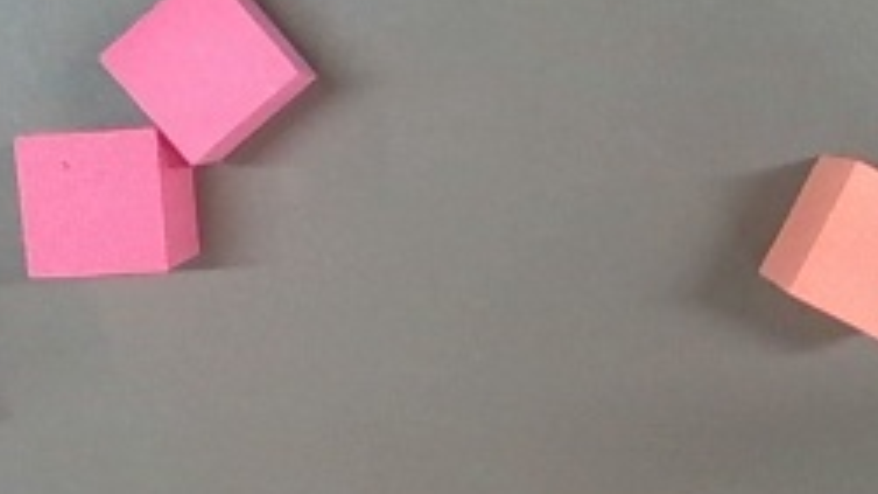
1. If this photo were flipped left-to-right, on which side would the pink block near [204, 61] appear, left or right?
right
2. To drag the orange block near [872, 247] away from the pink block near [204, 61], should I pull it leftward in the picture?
no
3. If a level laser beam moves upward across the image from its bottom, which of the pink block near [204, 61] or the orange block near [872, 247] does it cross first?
the orange block
